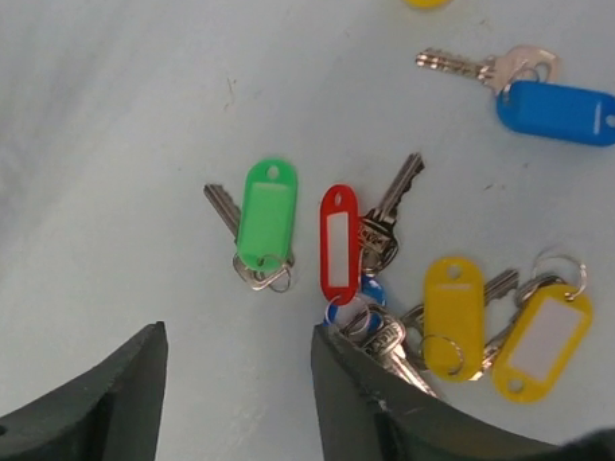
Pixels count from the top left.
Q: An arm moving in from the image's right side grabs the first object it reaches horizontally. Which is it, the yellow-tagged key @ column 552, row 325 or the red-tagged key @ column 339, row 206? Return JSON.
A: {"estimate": "the yellow-tagged key"}
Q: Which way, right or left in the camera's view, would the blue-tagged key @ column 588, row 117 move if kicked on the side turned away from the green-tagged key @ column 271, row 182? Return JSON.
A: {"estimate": "left"}
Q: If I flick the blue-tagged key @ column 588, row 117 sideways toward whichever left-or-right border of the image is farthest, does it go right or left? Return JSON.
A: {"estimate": "left"}
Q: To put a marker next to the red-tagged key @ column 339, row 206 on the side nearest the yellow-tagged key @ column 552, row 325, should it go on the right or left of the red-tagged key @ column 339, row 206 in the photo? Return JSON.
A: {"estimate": "right"}
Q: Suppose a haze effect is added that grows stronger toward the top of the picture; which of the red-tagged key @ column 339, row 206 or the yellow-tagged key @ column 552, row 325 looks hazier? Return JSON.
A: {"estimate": "the red-tagged key"}
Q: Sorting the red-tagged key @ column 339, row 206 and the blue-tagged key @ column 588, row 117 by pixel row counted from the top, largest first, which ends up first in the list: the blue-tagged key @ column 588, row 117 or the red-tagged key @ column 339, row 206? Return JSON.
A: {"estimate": "the red-tagged key"}
